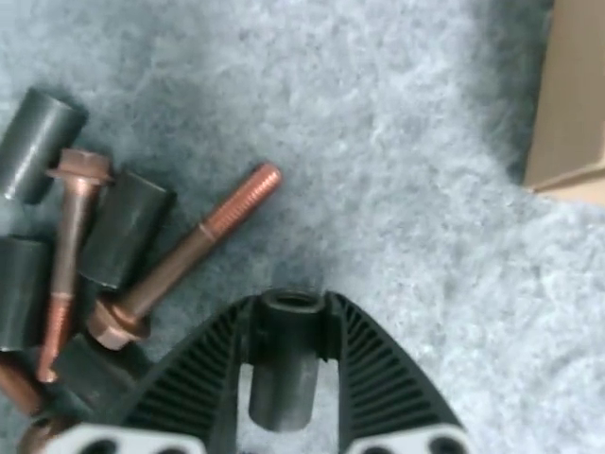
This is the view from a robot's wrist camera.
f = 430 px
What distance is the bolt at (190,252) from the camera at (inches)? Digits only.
5.1
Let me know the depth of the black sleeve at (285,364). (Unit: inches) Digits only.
4.4
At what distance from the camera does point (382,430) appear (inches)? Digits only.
3.1
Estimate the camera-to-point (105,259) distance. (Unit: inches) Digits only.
4.9
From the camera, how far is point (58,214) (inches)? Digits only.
5.5
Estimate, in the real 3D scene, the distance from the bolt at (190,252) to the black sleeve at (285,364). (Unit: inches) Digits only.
1.8
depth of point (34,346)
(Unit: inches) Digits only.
5.2
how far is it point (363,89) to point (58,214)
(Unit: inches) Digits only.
4.2
